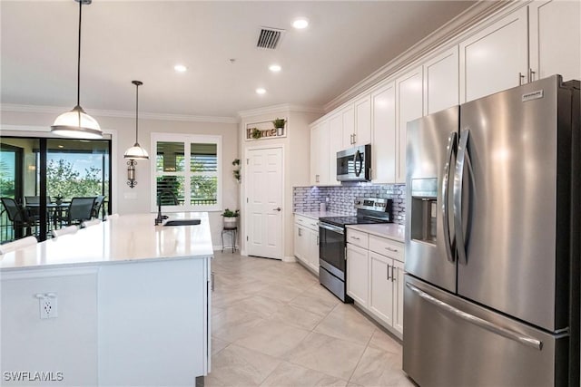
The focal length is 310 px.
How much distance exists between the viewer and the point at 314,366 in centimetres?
228

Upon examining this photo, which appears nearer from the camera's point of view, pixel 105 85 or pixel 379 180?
pixel 379 180

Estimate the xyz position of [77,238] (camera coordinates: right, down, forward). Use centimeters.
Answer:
(-164, 35, 239)

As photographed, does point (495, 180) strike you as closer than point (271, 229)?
Yes

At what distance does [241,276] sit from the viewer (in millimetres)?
4488

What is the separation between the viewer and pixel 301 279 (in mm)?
4383

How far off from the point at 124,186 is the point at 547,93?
6.14m

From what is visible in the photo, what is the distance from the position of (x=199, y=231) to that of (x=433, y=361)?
198 cm

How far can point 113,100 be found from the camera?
16.4ft

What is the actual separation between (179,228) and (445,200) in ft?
7.52

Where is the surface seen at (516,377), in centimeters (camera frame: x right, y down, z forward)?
(101, 83, 139)

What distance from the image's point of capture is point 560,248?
127 centimetres

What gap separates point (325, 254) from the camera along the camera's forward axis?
3.97 m

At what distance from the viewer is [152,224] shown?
335 centimetres

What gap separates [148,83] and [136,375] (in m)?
3.67

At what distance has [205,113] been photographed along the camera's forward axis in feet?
19.5

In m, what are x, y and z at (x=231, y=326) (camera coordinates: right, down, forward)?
(-0.56, 1.25, 2.90)

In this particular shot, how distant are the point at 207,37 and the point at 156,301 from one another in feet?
7.83

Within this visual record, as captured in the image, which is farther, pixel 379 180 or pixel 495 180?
pixel 379 180

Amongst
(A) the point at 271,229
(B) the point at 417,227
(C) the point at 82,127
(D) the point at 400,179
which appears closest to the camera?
(B) the point at 417,227

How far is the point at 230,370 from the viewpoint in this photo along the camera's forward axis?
87.5 inches

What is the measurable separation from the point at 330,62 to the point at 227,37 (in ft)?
4.00

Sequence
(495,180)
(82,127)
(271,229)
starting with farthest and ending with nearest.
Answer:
(271,229), (82,127), (495,180)
